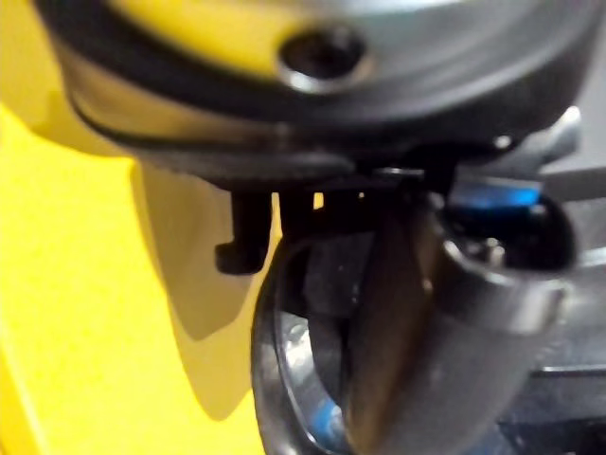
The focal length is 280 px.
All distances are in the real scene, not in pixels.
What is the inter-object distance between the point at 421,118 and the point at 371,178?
0.021 meters

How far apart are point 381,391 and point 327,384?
0.115ft

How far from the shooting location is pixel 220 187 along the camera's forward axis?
0.301ft

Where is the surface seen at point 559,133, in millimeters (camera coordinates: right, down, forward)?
(44, -20, 50)

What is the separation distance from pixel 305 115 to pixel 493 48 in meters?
0.030

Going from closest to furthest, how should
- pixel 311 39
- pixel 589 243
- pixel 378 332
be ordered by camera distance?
pixel 311 39 < pixel 378 332 < pixel 589 243

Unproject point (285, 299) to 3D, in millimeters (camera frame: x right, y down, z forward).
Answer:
(-10, 18, 94)

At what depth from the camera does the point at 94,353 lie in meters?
0.103

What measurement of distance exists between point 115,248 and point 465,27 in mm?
122

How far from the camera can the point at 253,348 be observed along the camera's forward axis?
0.311ft

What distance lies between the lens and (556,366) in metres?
0.093

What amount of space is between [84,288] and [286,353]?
0.246 ft

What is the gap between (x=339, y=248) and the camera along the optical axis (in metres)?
0.086

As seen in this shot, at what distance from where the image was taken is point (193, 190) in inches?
5.31

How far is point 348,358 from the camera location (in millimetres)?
80

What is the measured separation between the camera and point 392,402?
2.37 inches

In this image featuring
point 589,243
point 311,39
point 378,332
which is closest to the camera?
point 311,39

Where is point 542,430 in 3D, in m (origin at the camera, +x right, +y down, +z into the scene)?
(0.079, 0.065, 0.097)

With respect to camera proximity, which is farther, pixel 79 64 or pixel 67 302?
pixel 67 302

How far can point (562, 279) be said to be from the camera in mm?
42

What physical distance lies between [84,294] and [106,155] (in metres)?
0.050

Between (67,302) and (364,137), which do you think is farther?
(67,302)
